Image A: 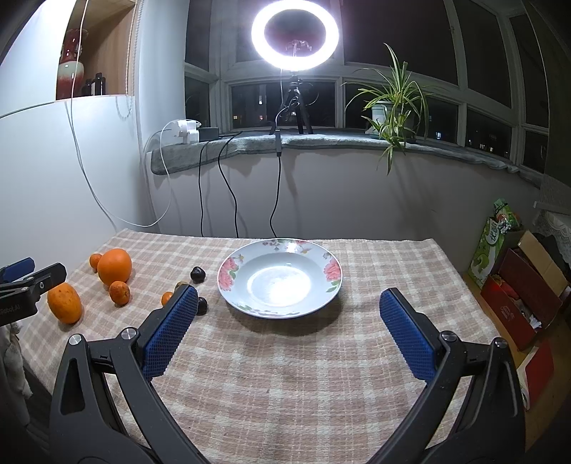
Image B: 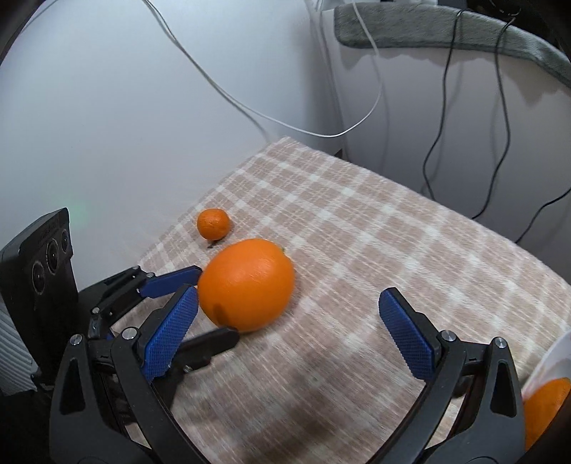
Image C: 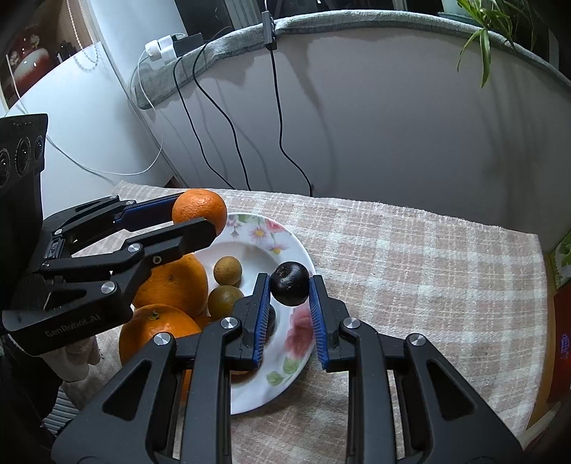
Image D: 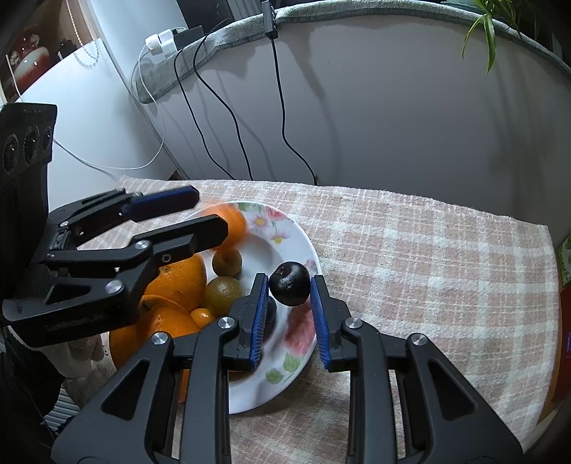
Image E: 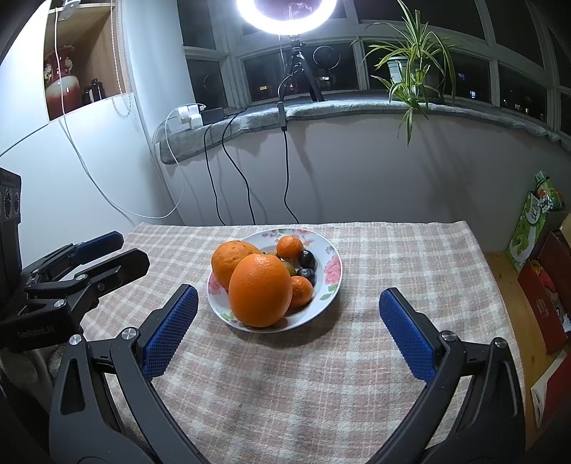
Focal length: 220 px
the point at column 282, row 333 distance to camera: 23.3 cm.
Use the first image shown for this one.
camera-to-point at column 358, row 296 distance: 29.8 cm.
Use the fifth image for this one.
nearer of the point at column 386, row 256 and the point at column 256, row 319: The point at column 256, row 319.
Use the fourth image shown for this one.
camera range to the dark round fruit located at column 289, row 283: 11.7 cm.
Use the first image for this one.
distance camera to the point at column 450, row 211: 56.2 cm.
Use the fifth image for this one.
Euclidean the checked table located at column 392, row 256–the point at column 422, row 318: 24.5 cm.
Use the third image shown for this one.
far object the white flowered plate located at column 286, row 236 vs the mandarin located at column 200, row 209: The white flowered plate.
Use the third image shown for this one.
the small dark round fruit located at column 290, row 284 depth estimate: 11.7 cm.
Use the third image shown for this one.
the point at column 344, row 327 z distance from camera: 7.6 cm.
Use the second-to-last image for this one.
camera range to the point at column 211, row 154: 53.2 cm.
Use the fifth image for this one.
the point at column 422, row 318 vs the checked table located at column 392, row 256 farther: The checked table located at column 392, row 256.
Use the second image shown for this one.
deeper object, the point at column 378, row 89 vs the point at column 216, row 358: The point at column 378, row 89.
